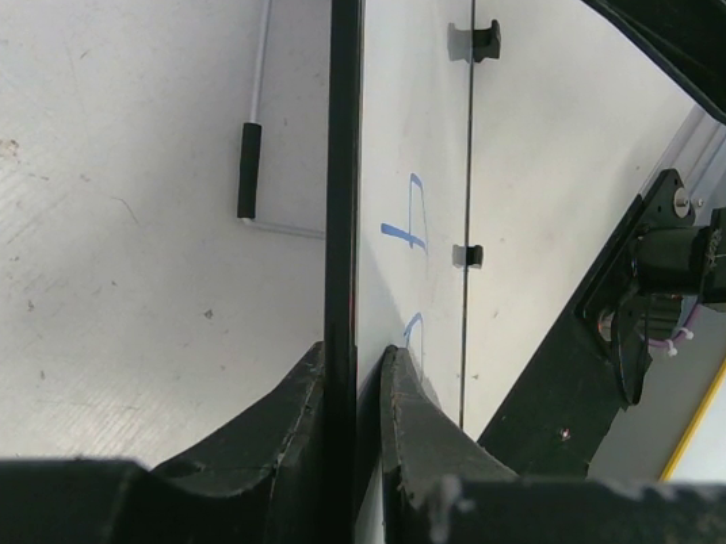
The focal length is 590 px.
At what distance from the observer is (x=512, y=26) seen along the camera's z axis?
0.449m

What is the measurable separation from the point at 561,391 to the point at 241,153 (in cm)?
33.1

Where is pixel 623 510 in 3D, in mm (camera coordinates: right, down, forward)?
(15, 14, 32)

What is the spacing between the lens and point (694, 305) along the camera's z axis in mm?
610

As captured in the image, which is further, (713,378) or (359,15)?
(713,378)

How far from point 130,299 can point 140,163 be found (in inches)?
2.75

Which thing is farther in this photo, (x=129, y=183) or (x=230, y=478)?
(x=129, y=183)

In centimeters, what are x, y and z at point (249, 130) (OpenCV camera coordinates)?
(-6.3, -7.9, 33.3)

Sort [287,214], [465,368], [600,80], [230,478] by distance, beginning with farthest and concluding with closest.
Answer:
[600,80]
[465,368]
[287,214]
[230,478]

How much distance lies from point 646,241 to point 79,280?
0.459m

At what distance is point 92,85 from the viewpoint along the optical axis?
0.950ft

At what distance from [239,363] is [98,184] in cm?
12.0

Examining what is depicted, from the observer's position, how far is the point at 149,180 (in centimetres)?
30.5

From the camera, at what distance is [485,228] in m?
0.439

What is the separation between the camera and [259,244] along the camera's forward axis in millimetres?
339

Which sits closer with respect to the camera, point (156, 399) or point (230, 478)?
point (230, 478)

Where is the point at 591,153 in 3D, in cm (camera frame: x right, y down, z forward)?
(19.8, -10.3, 50.6)

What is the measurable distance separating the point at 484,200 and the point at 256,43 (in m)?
0.197

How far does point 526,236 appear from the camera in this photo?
1.523 ft

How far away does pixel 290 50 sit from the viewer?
347mm

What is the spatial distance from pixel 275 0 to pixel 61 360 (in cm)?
22.8

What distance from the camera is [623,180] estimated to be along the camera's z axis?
534 mm

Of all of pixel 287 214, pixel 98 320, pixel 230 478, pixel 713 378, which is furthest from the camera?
pixel 713 378
